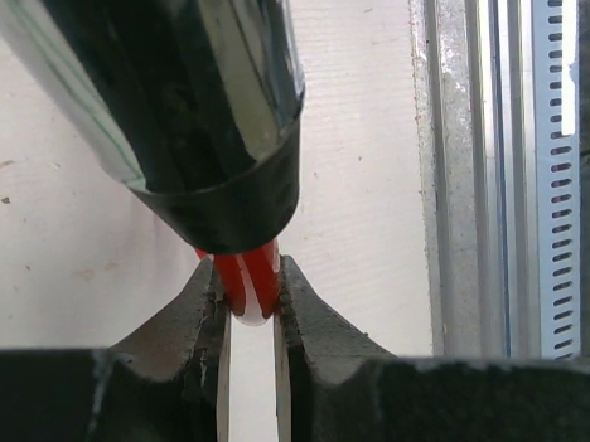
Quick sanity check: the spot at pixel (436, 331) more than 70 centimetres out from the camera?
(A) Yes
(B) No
(B) No
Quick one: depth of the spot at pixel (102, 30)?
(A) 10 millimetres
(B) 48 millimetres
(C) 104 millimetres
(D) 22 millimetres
(B) 48 millimetres
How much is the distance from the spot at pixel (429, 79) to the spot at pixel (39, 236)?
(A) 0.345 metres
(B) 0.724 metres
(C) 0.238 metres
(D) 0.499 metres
(C) 0.238 metres
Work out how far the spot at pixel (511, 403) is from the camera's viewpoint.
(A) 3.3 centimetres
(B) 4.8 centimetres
(A) 3.3 centimetres
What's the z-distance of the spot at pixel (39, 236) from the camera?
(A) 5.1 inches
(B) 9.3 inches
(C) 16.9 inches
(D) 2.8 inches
(B) 9.3 inches
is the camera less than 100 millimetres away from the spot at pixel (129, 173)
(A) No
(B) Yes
(B) Yes
